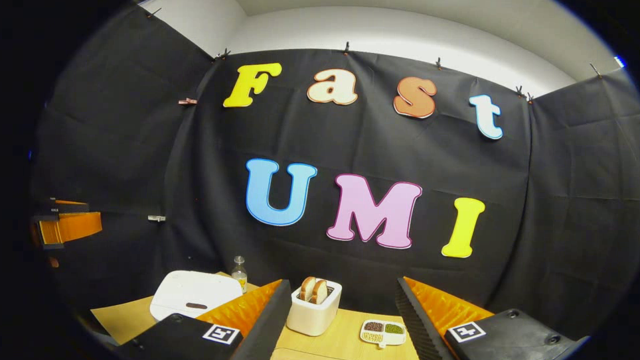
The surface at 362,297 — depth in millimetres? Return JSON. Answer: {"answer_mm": 783}
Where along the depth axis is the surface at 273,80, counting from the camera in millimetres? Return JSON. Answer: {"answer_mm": 1001}
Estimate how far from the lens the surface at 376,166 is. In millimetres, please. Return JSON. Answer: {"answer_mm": 848}
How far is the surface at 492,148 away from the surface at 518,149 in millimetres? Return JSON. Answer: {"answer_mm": 188}
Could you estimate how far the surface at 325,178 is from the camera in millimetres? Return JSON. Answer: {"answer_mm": 884}
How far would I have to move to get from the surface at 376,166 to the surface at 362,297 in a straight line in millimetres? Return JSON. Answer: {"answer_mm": 648}
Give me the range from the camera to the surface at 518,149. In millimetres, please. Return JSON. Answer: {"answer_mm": 710}
